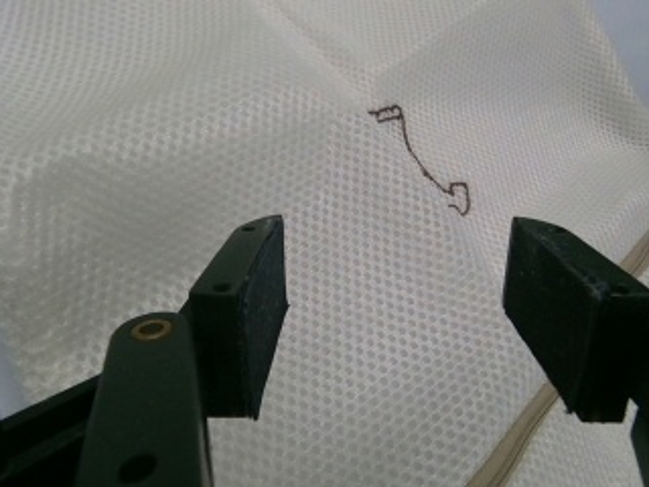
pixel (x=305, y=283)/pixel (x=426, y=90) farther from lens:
Pixel (x=426, y=90)
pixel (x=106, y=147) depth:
178 mm
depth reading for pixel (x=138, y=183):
179 mm
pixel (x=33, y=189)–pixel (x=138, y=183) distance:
35 mm
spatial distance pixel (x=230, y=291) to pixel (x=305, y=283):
110 mm
